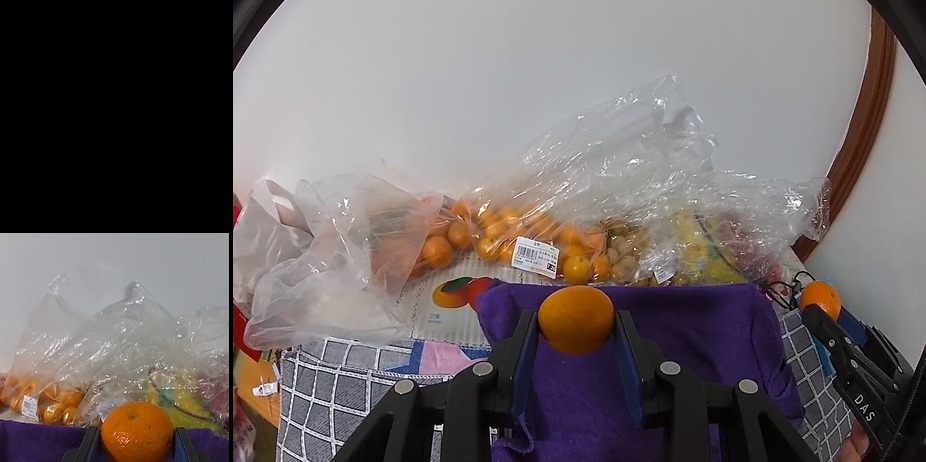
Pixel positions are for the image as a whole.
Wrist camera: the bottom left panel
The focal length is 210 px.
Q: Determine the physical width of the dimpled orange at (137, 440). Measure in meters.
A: 0.039 m
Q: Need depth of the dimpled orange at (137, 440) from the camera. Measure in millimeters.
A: 104 mm
